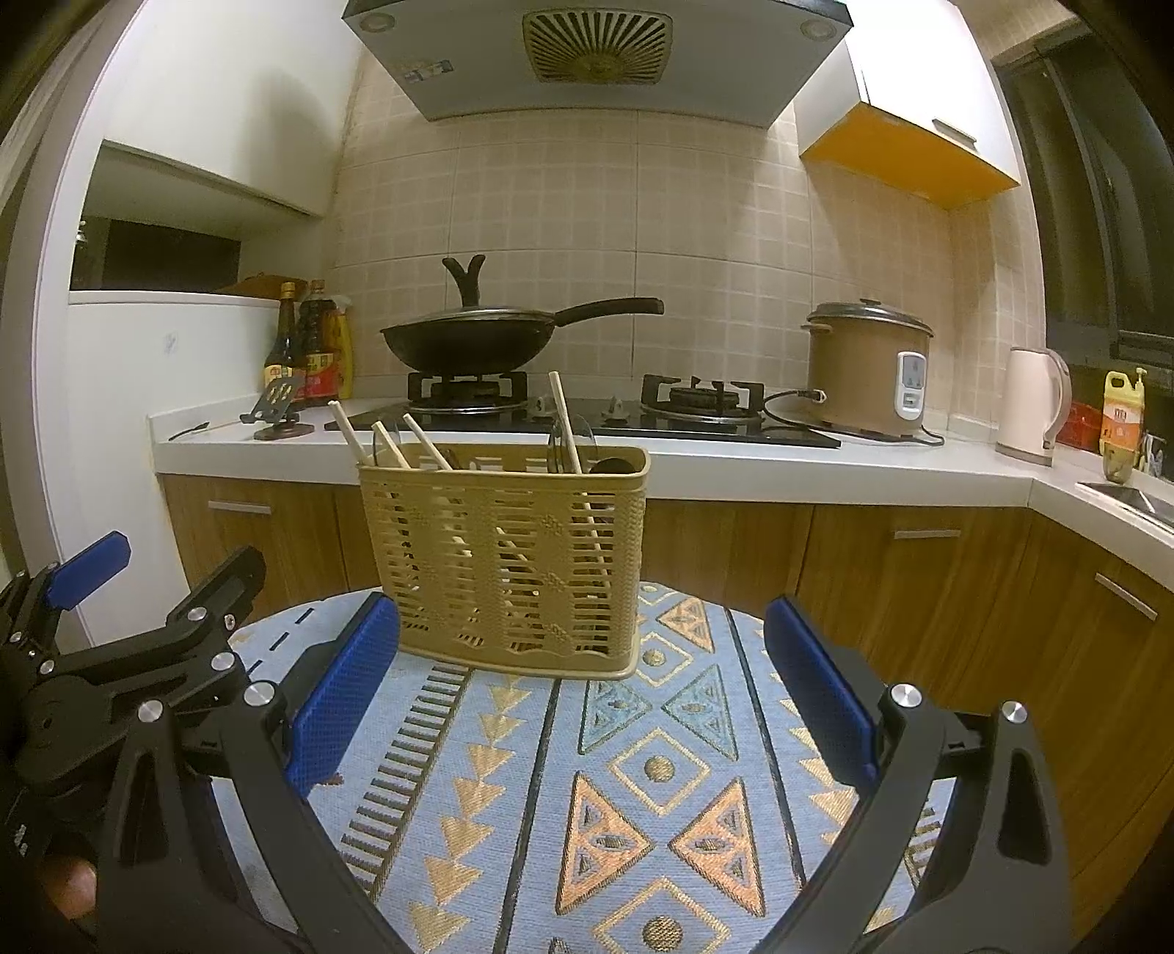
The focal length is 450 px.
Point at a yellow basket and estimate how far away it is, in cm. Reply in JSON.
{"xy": [507, 564], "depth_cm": 26.6}
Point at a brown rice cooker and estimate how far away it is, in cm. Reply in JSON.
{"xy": [870, 352], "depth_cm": 66.7}
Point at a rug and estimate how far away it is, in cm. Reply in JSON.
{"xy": [662, 809], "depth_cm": 18.1}
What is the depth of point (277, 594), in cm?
55.2
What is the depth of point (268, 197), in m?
0.68
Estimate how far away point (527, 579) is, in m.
0.27
